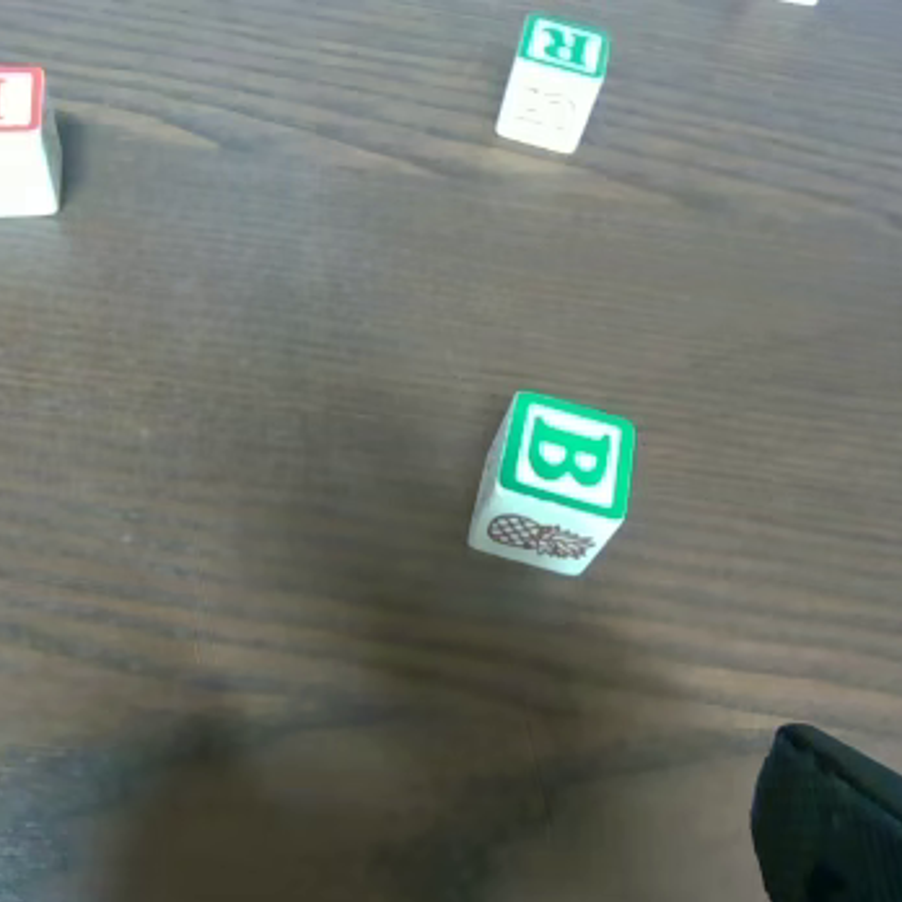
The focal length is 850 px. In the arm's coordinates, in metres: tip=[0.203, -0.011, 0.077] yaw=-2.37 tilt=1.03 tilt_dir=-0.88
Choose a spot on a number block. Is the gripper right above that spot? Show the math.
Number block: at (555, 76)
Spot straight below the gripper: (303, 868)
Gap right in the picture ~ 0.071 m
Gap up in the picture ~ 0.235 m
Picture right, in the arm's axes = (cos(yaw), sin(yaw)) = (cos(-2.37), sin(-2.37)) = (-0.717, -0.697)
Picture up, in the arm's axes = (-sin(yaw), cos(yaw)) = (0.697, -0.717)
Move = gap right * picture right + gap up * picture up = 0.071 * (-0.717, -0.697) + 0.235 * (0.697, -0.717) = (0.113, -0.218) m
Goal = tip + move = (0.203, -0.011) + (0.113, -0.218) = (0.316, -0.229) m
Distance to move = sqrt(0.113**2 + (-0.218)**2) = 0.246 m
Lined up (within 0.02 m)? 0.246 >= 0.02, so no
